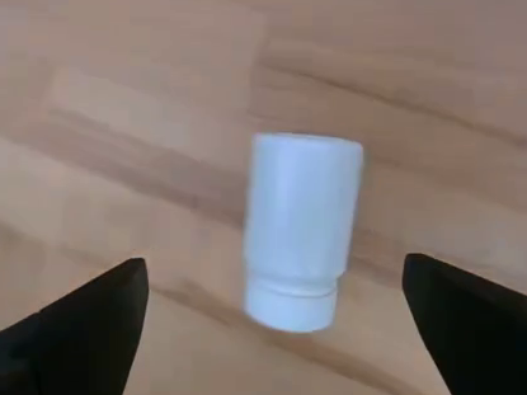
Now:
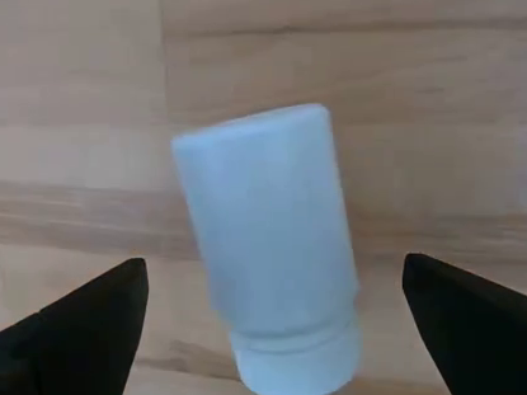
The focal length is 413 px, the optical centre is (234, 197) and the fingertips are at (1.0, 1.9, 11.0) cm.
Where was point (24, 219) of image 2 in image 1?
[103, 156]
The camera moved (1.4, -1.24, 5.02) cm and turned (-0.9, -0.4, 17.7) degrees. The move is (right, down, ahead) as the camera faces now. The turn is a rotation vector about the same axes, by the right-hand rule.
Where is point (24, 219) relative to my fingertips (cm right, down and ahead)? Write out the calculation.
In image 1: (103, 156)
Lens distortion: small
Corrected for the turn = (103, 156) rotated by (0.9, 0.4, -17.7) degrees = (99, 191)
Disparity in x = 99 - 24 = 75 px
Pixels from centre = 99 - 234 = -135 px
Depth = (focal length · move right - pixels from centre · move ahead) / disparity = (413 · 1.4 - (-135) · 5.02) / 75 = (578.2 - (-677.7)) / 75 = 1255.9 / 75 = 16.7 cm
Right of the camera = (x - centre x) · depth / focal length = (24 - 234) · 16.7 / 413 = -8.5 cm
Down from the camera = (y - centre y) · depth / focal length = (219 - 197) · 16.7 / 413 = 0.9 cm
Offset = (right, down, depth) - fingertips = (-8.5, 0.9, 16.7) - (1.0, 1.9, 11.0) = (-9.5, -1.0, 5.7) cm
Between the fingers? no
